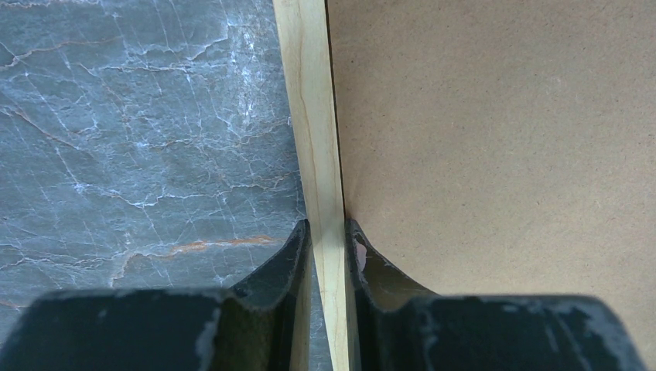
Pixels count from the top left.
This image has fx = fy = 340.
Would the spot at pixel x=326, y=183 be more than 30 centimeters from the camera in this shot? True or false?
false
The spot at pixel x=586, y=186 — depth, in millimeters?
147 millimeters
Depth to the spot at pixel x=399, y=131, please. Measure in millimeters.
132 millimeters
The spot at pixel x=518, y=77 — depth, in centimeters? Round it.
12 centimeters
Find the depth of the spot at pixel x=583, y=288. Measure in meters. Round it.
0.18 meters
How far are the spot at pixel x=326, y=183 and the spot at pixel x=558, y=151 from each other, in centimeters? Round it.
10 centimeters
